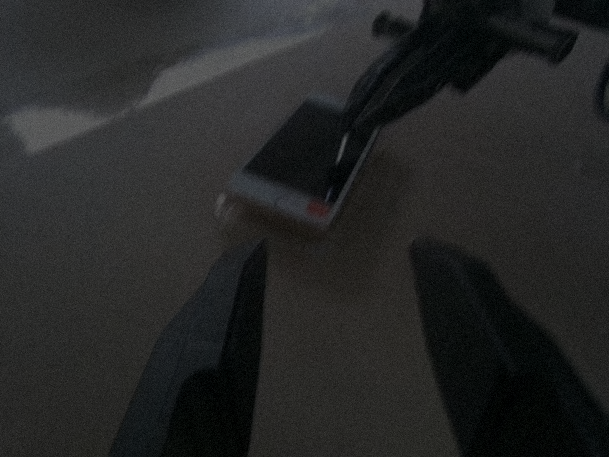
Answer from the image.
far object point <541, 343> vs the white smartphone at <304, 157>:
the white smartphone at <304, 157>
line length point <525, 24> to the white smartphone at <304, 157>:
12.0 cm
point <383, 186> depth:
21.2 cm
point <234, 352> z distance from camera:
6.3 cm
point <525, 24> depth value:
17.0 cm
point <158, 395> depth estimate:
5.7 cm
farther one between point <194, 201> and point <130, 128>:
point <130, 128>
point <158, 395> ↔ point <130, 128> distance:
18.9 cm
